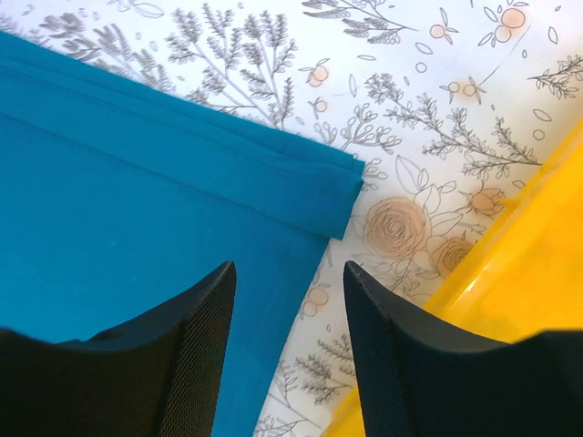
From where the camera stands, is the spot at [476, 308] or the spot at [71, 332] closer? The spot at [476, 308]
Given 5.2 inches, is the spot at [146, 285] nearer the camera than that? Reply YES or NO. NO
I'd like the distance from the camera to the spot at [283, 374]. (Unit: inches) 9.3 inches
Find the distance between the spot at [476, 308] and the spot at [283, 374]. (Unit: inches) 5.1 inches
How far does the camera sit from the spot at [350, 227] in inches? 8.9 inches
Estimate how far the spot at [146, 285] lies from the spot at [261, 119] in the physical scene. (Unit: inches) 5.4 inches
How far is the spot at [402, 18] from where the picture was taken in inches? 8.4 inches
